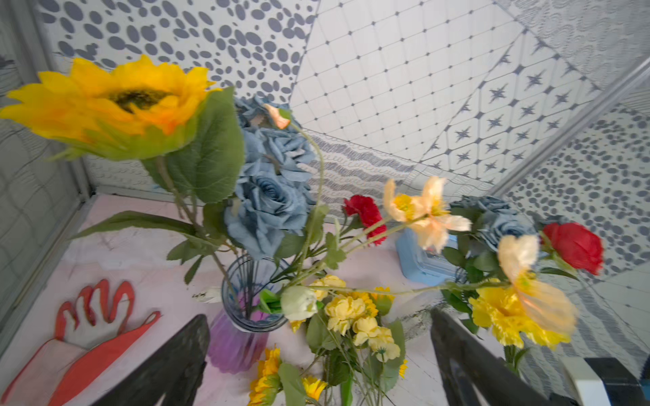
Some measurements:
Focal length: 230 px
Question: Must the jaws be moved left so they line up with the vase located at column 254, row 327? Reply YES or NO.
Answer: YES

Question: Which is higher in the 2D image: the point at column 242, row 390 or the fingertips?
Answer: In the 2D image, the fingertips appear higher than the point at column 242, row 390.

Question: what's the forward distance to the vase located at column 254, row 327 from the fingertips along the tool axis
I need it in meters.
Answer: That'd be 0.109 m.

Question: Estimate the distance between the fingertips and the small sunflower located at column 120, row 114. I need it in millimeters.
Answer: The gap is 129 mm.

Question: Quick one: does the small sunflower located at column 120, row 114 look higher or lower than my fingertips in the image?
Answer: The small sunflower located at column 120, row 114 is higher in the image.

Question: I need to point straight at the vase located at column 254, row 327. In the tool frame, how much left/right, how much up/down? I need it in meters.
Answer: Shift 0.076 m left and 0.156 m down.

